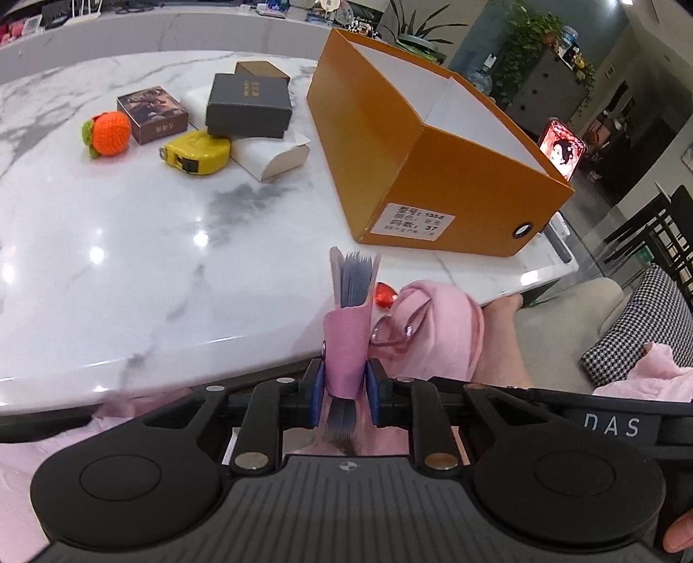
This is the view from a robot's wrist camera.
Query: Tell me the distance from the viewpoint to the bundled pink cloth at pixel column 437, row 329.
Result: 6.2 inches.
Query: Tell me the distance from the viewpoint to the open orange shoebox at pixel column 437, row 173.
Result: 8.4 inches.
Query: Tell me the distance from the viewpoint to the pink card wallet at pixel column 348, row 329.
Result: 5.0 inches.
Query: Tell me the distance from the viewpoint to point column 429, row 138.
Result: 7.2 inches.
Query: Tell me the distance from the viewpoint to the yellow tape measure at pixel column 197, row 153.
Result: 8.7 inches.
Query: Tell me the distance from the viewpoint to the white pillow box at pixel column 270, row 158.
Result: 9.6 inches.
